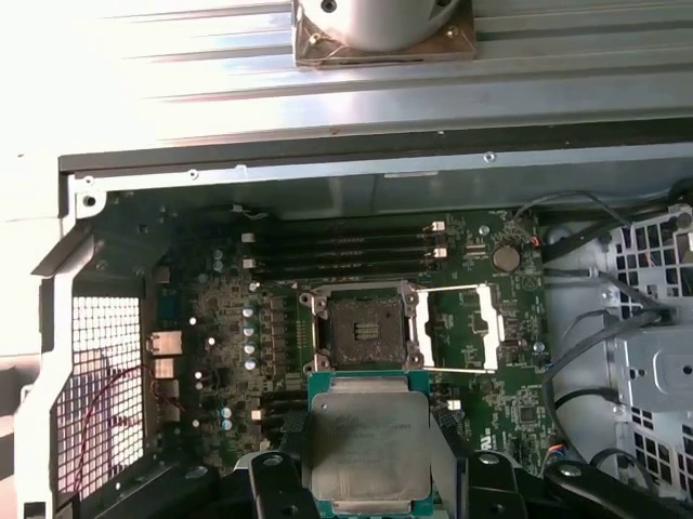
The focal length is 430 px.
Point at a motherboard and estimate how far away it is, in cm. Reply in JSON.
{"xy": [275, 302], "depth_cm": 33.8}
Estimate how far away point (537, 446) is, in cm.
33.1
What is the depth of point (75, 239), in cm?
21.1
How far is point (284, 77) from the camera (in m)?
0.383
